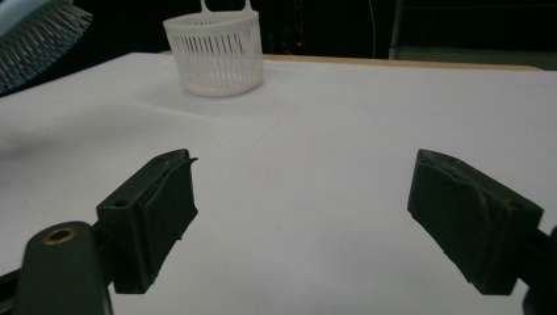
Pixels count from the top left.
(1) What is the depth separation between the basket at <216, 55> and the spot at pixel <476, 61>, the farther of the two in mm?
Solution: around 1080 millimetres
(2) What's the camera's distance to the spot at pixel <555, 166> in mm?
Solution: around 216 millimetres
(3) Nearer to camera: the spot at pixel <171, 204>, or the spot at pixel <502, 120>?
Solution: the spot at pixel <171, 204>
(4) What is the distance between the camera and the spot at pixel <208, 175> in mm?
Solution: around 245 millimetres
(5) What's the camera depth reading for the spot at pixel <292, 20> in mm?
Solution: around 1875 millimetres
